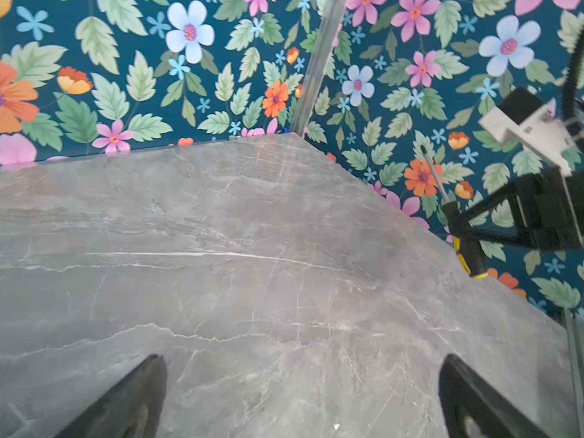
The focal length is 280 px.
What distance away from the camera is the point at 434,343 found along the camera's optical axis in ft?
1.211

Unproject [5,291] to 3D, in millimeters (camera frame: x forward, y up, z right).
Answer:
(267, -62, -263)

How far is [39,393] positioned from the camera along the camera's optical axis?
0.222 metres

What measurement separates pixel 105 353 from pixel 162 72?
0.410 m

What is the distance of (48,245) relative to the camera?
0.312 m

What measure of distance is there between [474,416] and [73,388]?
0.924 ft

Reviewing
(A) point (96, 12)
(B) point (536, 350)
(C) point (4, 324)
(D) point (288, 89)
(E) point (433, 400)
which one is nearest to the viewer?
(C) point (4, 324)

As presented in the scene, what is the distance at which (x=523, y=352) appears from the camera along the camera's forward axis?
40.7cm

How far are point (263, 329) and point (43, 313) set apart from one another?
20.2 cm

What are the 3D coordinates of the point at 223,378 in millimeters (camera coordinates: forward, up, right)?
(266, -139, -64)

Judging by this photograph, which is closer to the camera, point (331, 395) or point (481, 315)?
point (331, 395)

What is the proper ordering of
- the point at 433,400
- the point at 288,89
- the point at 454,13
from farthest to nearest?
1. the point at 288,89
2. the point at 454,13
3. the point at 433,400

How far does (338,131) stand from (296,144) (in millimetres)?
125

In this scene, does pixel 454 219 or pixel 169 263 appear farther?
pixel 169 263

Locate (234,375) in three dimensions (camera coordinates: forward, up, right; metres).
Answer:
(0.270, -0.139, -0.055)

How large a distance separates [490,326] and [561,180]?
0.293 m

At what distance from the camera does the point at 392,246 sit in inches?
19.87

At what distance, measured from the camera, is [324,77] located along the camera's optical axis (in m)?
0.723

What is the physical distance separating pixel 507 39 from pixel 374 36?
0.258 meters

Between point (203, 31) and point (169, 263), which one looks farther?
point (203, 31)

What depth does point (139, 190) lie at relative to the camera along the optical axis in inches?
16.41

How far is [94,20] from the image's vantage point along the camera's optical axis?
1.243 feet

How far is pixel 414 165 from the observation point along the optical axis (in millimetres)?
639
